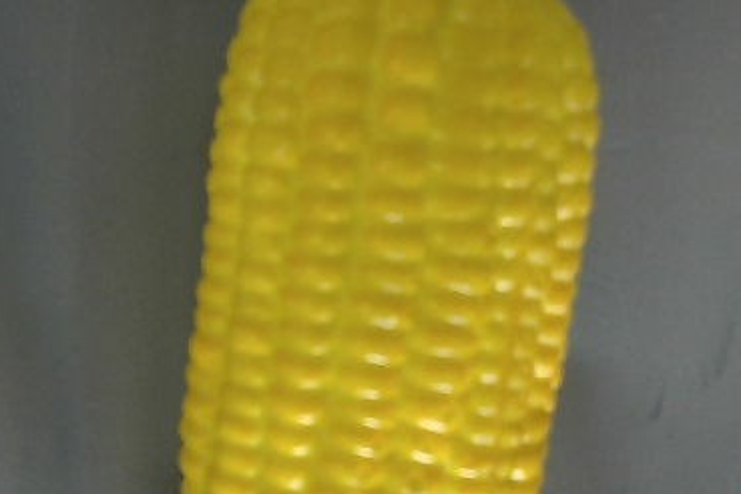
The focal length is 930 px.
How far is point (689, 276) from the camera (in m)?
0.159
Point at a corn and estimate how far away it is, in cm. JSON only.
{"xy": [408, 121], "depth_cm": 10.5}
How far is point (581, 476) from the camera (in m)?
0.161
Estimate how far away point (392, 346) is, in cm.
10.8
